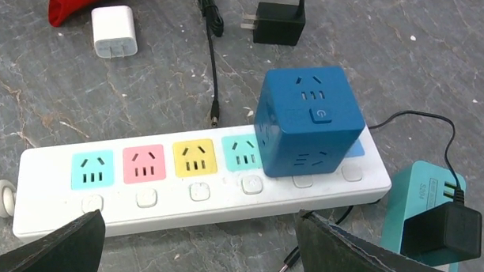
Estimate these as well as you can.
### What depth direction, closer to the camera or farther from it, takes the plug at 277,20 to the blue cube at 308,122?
closer

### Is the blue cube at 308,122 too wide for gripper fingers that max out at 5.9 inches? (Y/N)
N

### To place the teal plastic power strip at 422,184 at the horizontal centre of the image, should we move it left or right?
left

